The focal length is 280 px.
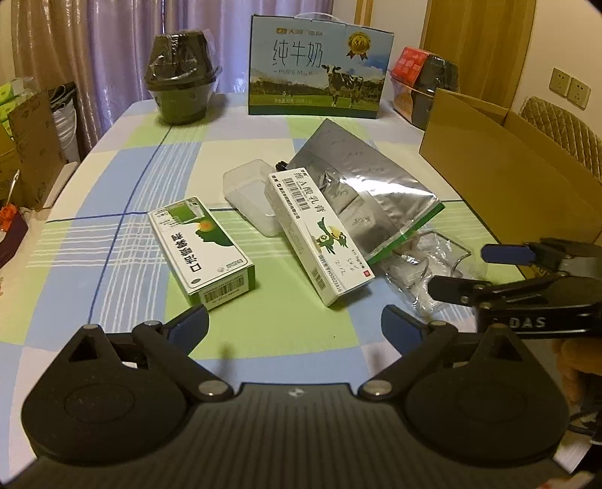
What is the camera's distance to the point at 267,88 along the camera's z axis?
0.466 meters

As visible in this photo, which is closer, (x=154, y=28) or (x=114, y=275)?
(x=114, y=275)

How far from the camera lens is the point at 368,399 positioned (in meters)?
0.057

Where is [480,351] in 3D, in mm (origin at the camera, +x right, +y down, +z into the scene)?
(55, 33, 66)

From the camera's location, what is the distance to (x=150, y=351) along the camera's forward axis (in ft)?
0.238

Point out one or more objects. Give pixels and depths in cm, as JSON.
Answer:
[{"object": "milk carton", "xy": [320, 68], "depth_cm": 45.2}, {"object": "checked desk", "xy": [124, 241], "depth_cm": 24.9}]

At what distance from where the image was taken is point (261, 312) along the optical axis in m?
0.213

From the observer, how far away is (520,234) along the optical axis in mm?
260

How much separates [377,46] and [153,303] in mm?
550

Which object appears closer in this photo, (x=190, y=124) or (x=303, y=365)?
(x=303, y=365)

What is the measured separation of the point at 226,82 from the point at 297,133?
107.9cm

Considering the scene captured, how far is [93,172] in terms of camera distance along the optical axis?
33.2cm

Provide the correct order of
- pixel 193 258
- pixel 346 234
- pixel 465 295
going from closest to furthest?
pixel 465 295 < pixel 193 258 < pixel 346 234

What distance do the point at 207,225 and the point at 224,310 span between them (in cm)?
7.5

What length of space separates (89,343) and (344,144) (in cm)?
27.1

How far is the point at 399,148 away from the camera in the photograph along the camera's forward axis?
1.492ft

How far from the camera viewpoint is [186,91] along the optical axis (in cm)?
39.5

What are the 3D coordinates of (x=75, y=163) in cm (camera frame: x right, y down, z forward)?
(-103.5, -35.7, 98.4)
